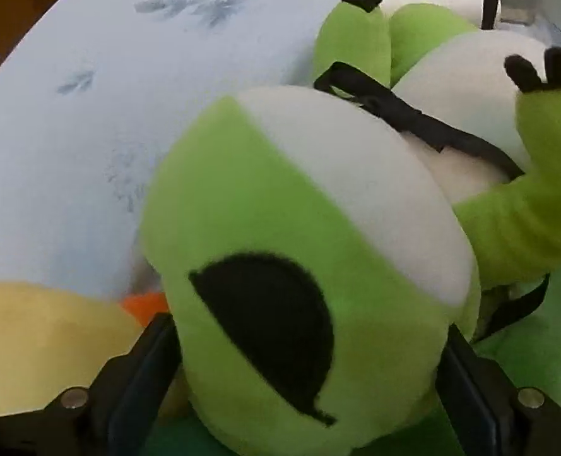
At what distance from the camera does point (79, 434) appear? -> 6.3 cm
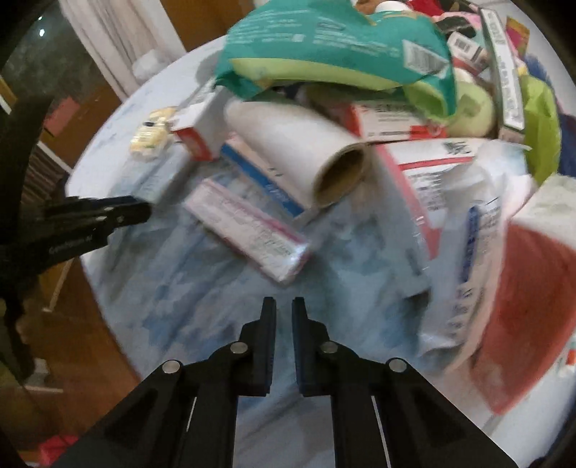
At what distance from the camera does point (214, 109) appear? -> 14.5 cm
